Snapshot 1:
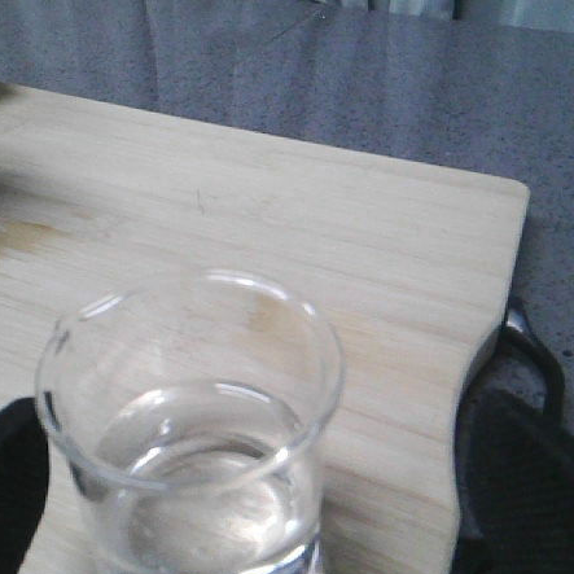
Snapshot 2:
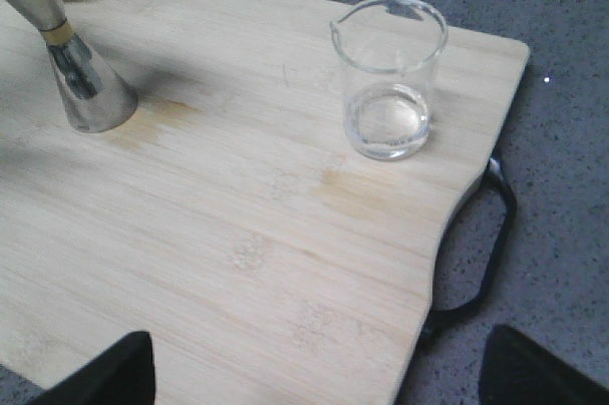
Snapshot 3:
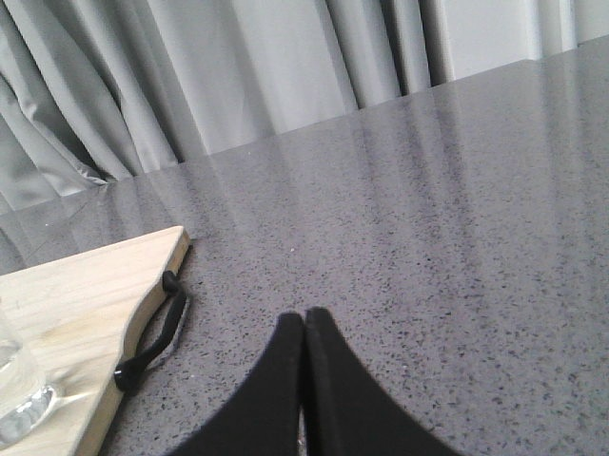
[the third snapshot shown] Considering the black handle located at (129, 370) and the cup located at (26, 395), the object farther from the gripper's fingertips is the cup.
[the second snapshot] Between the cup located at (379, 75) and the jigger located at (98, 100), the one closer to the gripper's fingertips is the cup.
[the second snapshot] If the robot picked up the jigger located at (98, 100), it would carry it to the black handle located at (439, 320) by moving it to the right in the frame.
